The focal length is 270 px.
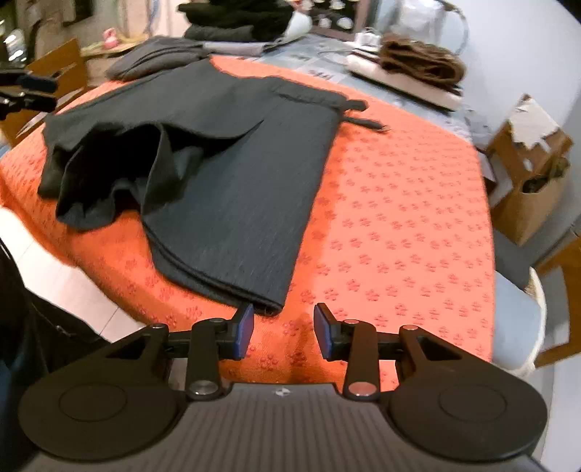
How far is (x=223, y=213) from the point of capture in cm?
21.7

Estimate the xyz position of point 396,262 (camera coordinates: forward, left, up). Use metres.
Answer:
(0.232, -0.102, -0.016)

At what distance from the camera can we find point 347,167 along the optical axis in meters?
0.304

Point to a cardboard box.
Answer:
[529,171]

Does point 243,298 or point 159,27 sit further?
point 159,27

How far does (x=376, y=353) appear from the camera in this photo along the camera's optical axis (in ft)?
0.244

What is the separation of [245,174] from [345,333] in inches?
7.63

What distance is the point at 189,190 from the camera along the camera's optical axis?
23.3 centimetres

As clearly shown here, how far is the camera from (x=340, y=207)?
26.5cm

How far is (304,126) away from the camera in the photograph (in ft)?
1.024

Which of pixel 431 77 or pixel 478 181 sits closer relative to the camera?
pixel 478 181

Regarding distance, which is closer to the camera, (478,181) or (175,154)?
(175,154)

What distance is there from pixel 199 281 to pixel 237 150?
0.523 feet

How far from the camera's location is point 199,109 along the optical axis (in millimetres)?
333

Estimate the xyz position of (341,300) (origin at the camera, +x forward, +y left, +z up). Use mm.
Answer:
(205, -45, -43)

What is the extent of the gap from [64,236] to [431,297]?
1.190 feet

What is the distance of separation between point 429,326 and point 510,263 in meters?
0.712

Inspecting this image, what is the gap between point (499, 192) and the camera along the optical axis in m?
0.794
